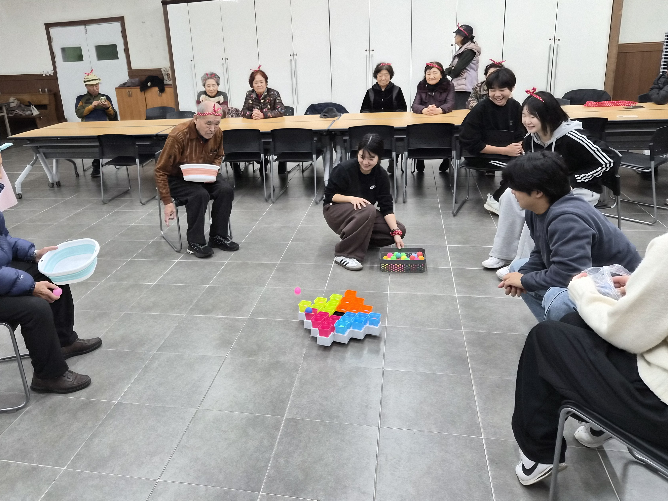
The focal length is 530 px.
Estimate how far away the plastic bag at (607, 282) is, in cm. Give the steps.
Edge pixels: (583, 271), (629, 271)
Real size: about 13.9 cm
Apparent size = 629 - 583 = 46 px
Depth = focal length * real size / apparent size = 530 * 13.9 / 46 = 160.2 cm
